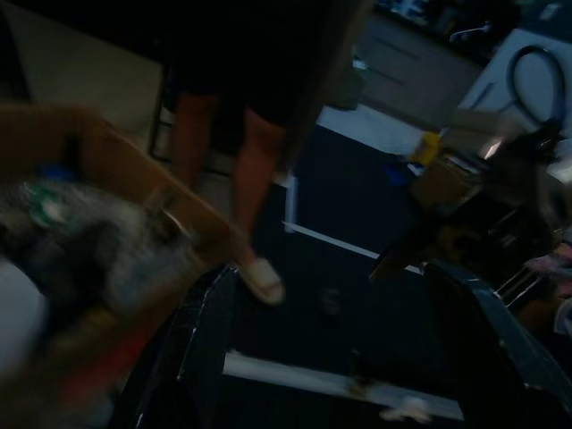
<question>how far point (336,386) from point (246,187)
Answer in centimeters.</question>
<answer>About 61.3 cm</answer>
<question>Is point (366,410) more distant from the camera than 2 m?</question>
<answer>Nope</answer>
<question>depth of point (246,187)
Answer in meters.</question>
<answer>About 1.128 m</answer>
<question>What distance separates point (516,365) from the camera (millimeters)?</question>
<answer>About 67 mm</answer>
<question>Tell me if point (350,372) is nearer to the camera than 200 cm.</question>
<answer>Yep</answer>
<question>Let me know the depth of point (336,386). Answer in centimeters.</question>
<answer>About 93.2 cm</answer>
